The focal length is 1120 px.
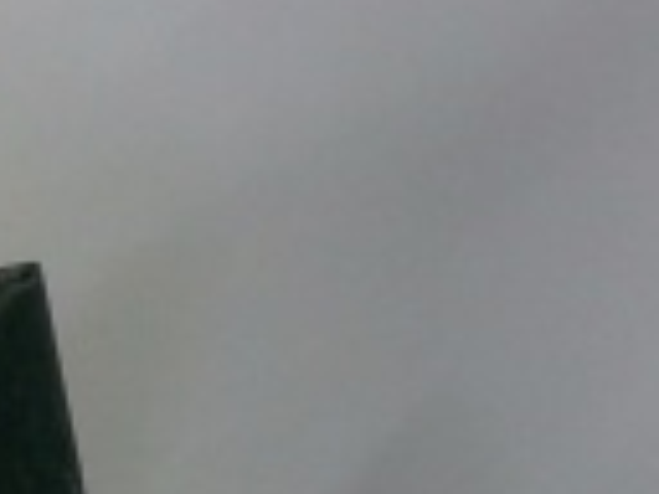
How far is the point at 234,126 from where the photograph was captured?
0.529 ft

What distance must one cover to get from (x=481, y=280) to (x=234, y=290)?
32 mm

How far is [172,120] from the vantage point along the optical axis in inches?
6.45

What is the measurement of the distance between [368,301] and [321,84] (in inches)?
1.43

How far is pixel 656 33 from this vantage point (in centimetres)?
15.7

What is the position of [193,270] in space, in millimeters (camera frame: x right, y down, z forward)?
(-17, 3, 150)

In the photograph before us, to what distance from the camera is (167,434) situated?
137 mm

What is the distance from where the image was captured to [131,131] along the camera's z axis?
16.4 centimetres

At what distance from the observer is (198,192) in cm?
15.6

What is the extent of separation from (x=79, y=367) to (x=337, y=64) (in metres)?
0.055

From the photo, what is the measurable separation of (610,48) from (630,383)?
0.172ft

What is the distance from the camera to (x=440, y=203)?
0.487 feet

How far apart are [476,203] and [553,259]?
0.044 feet

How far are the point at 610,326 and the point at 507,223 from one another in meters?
0.020

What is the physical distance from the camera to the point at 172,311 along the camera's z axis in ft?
0.482

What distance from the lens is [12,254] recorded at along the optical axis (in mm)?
156

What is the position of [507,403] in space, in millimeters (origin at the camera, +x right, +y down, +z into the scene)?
(21, 19, 131)

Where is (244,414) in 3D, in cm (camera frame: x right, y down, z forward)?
(-1.0, 2.0, 13.7)
